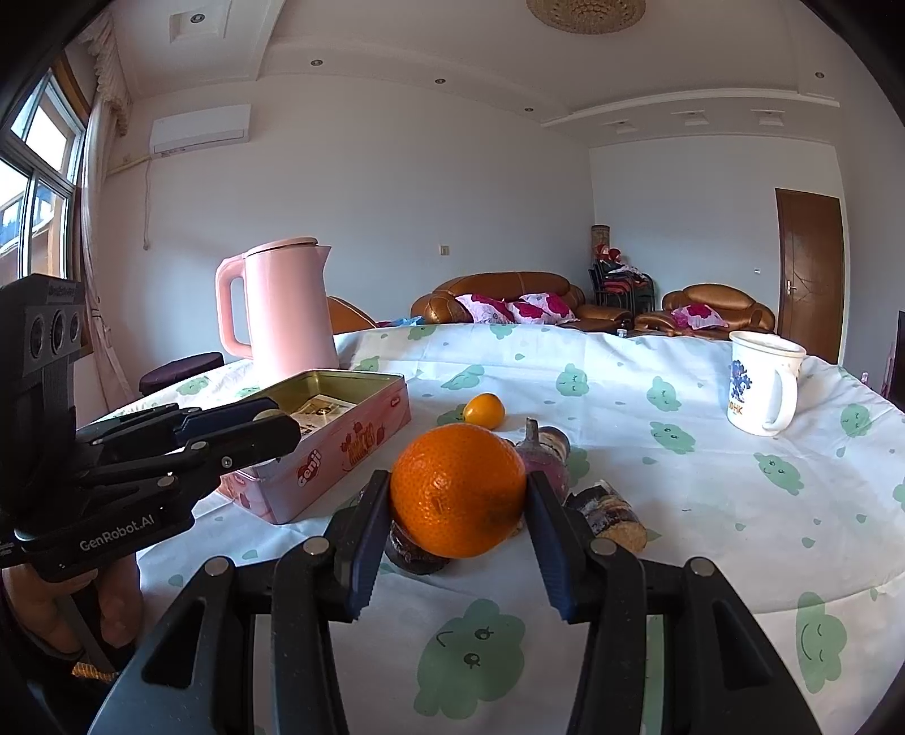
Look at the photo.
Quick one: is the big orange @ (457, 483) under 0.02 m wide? no
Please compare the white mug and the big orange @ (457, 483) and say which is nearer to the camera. the big orange
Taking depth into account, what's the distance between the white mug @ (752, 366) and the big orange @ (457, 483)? 0.339 m
